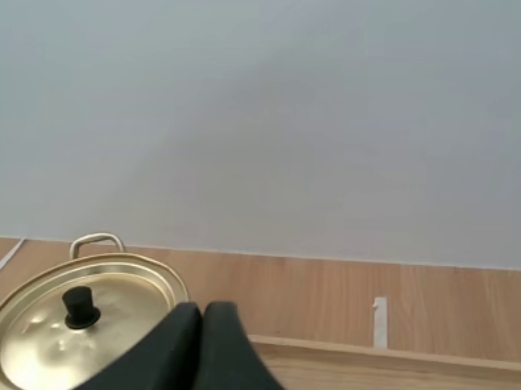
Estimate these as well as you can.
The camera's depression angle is 30°.
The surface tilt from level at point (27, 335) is 10°.
